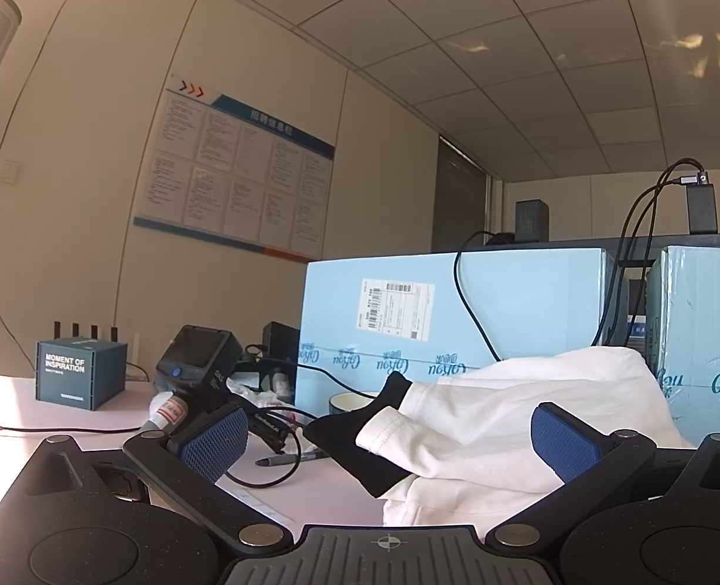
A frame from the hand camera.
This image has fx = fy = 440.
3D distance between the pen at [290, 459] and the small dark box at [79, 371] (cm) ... 38
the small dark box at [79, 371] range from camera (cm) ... 58
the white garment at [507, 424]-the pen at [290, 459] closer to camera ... white garment
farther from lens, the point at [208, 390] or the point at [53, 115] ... point at [53, 115]
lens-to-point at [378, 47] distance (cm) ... 253
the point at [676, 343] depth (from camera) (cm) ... 35
